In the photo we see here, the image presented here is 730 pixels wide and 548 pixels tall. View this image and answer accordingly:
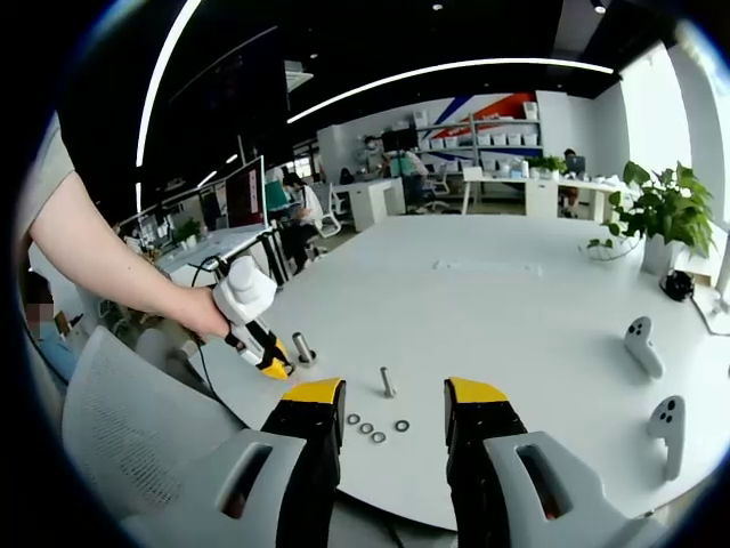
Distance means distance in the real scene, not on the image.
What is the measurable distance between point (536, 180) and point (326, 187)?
2688mm

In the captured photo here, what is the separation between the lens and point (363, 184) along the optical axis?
12.856ft

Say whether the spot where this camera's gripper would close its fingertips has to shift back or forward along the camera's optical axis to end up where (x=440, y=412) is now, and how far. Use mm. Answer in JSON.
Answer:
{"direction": "forward", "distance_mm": 146}

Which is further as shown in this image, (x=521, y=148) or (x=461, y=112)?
(x=461, y=112)

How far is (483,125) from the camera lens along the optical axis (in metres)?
4.523

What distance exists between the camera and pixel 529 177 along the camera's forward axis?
2728mm

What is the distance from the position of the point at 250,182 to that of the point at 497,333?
2.834 feet

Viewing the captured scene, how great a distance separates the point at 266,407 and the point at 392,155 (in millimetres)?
4771

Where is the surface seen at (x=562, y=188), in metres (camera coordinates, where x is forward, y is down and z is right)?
(3.156, -1.495, 3.084)

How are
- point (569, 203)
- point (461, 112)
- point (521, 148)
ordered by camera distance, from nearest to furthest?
point (569, 203) < point (521, 148) < point (461, 112)

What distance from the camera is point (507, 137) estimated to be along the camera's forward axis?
14.054 ft

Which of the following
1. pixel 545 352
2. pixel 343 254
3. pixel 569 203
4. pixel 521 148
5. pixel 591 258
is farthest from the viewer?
pixel 521 148

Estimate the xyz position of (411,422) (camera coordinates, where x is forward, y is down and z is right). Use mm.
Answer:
(269, 190, 34)

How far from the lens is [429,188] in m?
4.679

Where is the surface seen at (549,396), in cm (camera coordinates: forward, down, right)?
(24.3, 16.6, 22.5)

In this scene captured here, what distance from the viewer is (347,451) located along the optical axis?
0.787 ft

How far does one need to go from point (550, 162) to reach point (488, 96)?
316.4 centimetres

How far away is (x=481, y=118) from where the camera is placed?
14.744 ft

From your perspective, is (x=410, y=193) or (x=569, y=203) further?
(x=410, y=193)

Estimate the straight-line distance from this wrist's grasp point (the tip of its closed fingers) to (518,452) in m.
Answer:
0.082

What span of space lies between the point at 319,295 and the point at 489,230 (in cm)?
67.9

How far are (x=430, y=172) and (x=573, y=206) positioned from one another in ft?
10.314

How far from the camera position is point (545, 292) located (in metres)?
0.454

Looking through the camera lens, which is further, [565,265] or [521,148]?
[521,148]

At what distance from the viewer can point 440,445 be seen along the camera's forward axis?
0.753 ft

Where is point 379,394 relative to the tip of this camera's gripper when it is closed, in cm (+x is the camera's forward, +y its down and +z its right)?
(19.2, 11.7, -1.9)

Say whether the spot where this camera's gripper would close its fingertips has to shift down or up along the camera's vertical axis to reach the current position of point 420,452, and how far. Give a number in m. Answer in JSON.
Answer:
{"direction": "down", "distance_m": 0.153}
